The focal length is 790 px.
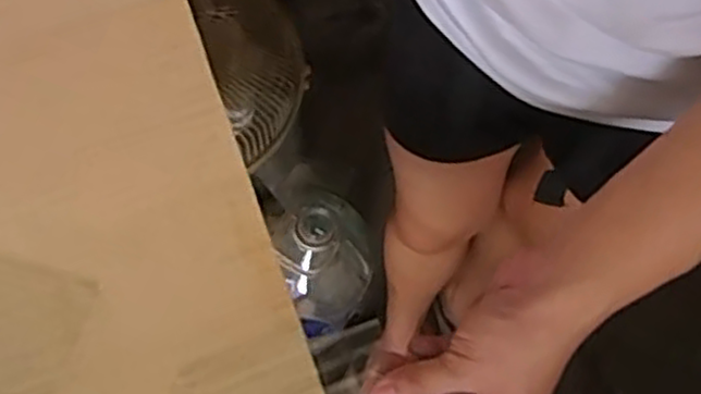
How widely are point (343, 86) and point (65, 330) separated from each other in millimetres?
940

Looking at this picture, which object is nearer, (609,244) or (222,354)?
(609,244)

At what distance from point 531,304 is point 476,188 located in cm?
35.6

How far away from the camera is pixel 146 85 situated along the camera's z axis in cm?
54.3

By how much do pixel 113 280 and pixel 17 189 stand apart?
0.296 feet

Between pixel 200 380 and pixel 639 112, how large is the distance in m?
0.299

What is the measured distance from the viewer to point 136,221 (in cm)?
50.3

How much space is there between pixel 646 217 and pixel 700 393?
91.9cm

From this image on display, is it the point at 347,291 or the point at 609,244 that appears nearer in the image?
the point at 609,244

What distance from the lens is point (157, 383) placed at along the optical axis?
1.537 feet

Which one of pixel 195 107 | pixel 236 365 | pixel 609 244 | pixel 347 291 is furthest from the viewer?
pixel 347 291

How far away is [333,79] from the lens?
137.0 centimetres

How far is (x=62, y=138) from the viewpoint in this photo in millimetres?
525

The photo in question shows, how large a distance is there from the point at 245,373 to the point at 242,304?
0.040 m

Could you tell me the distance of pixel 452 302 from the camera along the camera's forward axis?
1.153m

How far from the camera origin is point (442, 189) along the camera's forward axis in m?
0.756

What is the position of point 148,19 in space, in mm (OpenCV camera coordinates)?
(-142, -127, 560)

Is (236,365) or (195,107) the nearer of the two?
(236,365)

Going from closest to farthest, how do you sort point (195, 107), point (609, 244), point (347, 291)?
1. point (609, 244)
2. point (195, 107)
3. point (347, 291)

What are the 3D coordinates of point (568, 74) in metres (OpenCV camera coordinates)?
(0.130, -0.073, 0.459)

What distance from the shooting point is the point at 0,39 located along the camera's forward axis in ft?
1.794

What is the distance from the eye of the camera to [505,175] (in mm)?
762

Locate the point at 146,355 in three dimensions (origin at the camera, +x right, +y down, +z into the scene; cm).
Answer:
(-11.7, 9.0, 47.4)
